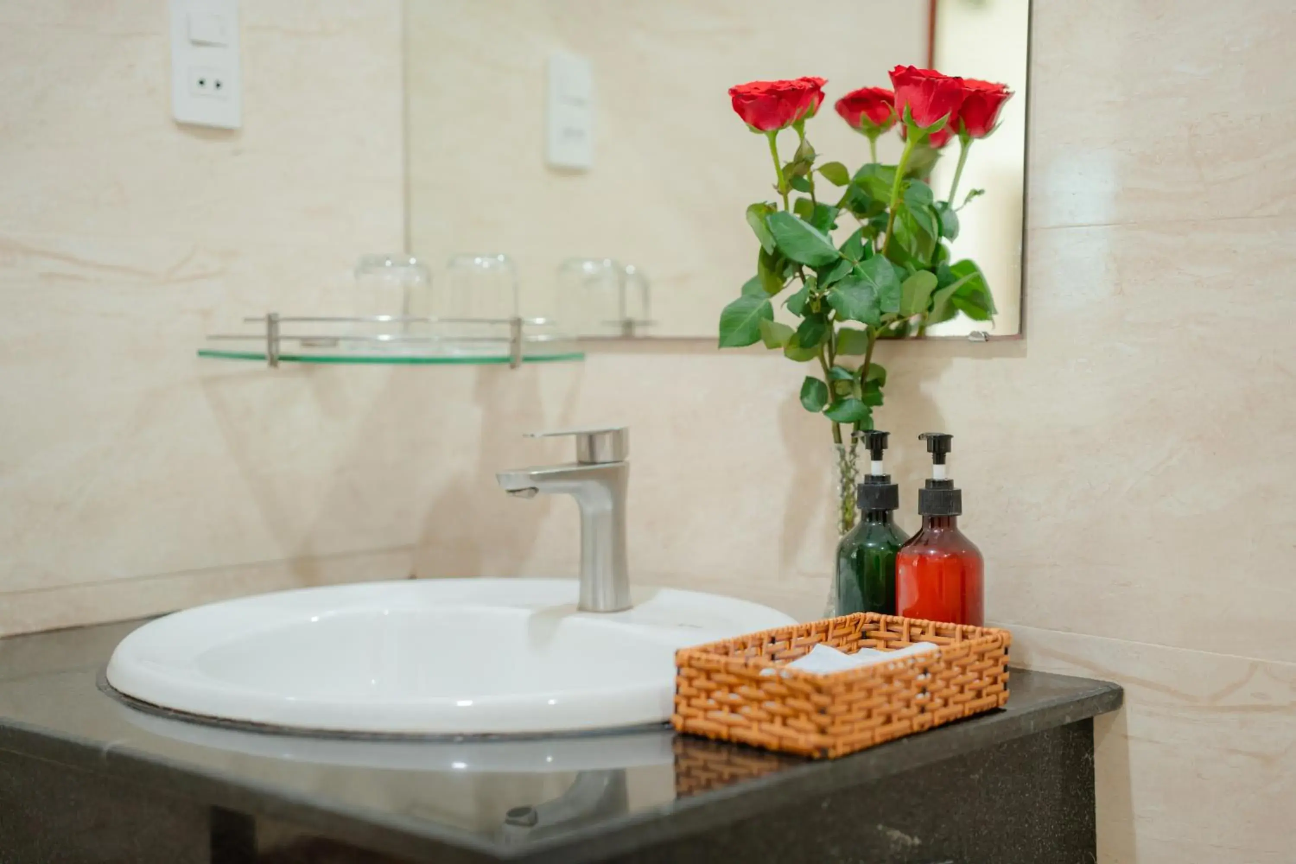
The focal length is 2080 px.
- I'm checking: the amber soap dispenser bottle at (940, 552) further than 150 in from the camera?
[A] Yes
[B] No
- B
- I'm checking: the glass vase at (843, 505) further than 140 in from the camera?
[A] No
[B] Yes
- A
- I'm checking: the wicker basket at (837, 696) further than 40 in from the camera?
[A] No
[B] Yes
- B
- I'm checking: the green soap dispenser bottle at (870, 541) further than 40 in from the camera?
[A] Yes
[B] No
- A
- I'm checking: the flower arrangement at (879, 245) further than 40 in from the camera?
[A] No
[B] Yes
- B
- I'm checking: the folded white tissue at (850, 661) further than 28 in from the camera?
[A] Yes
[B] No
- A
